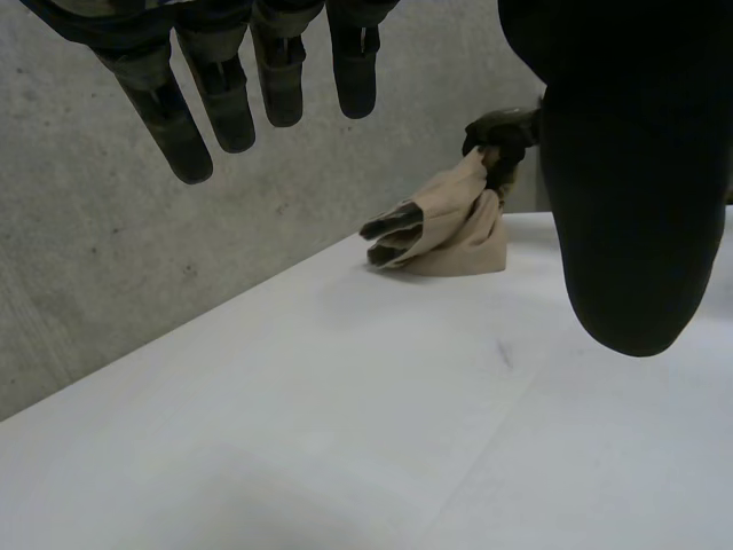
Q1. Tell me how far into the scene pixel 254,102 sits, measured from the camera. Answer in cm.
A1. 76.8 centimetres or so.

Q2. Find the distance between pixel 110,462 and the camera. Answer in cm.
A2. Its depth is about 39.4 centimetres.

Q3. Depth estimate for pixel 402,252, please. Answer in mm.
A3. Maybe 655 millimetres.

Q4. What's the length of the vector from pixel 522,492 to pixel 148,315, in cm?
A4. They're about 58.4 centimetres apart.

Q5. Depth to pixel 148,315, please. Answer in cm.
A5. Looks like 66.4 centimetres.

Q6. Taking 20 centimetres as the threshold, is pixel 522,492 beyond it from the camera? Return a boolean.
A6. True

